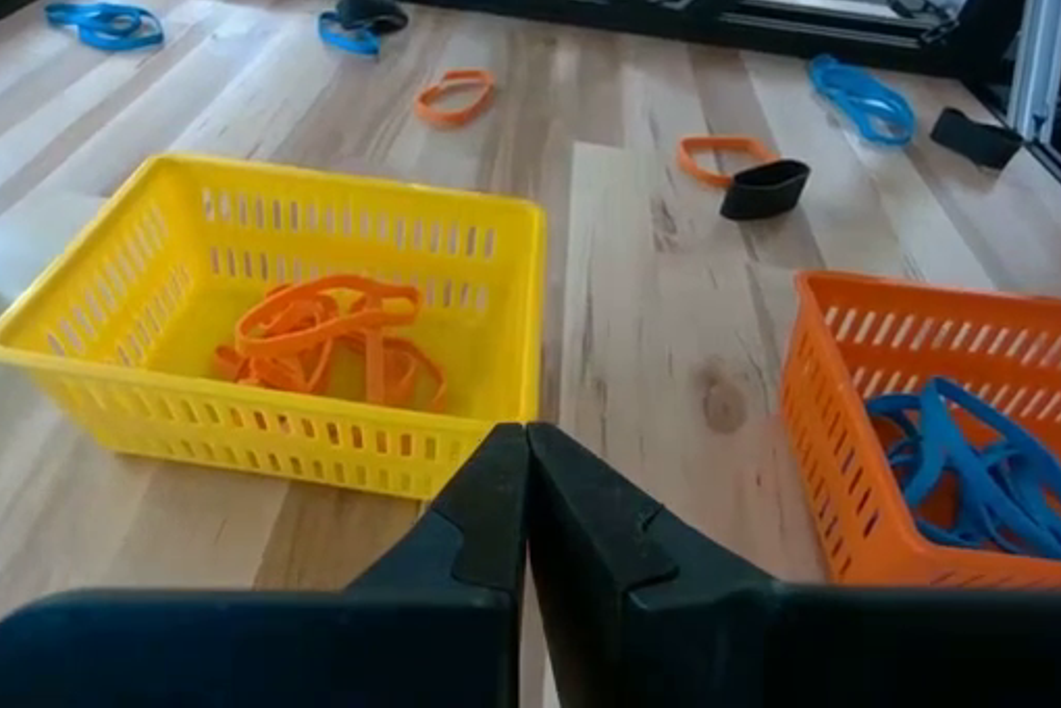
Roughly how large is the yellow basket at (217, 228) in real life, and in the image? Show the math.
Physical size ~ 15.1 cm
Opposite edges: (31, 286), (538, 359)
Apparent size = sqrt((538 - 31)**2 + (359 - 286)**2) = 512 px
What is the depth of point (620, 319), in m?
0.297
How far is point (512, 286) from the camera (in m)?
0.261
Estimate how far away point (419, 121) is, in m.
0.414
